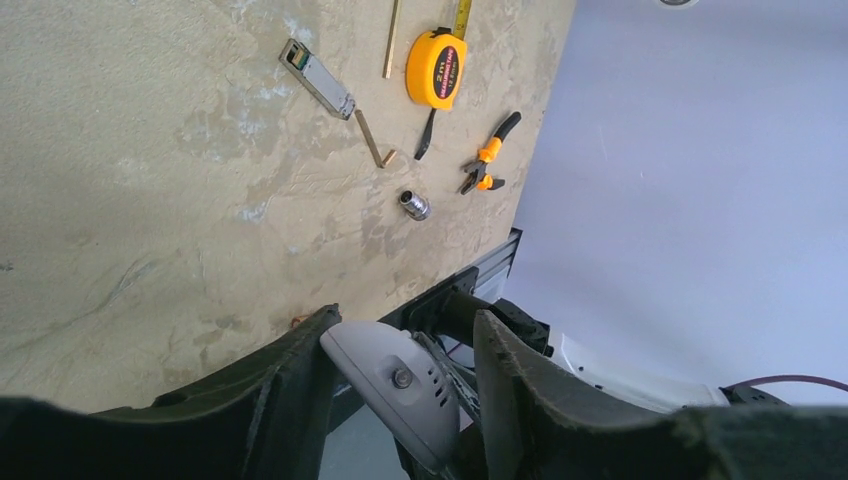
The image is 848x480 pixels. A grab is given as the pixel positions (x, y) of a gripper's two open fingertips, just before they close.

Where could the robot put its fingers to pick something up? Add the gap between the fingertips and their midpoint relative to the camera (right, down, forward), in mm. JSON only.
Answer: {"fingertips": [[399, 226], [416, 181]], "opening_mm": 44, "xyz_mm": [-21, -36, 391]}

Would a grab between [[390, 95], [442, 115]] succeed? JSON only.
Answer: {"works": false, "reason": "slips"}

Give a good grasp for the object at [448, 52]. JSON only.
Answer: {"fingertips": [[420, 118], [439, 10]]}

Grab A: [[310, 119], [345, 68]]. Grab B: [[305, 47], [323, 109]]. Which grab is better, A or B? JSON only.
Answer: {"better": "A", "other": "too_narrow"}

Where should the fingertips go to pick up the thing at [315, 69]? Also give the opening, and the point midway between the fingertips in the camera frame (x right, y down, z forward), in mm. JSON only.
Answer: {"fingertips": [[303, 110], [332, 57]], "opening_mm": 37, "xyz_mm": [-66, -94, 251]}

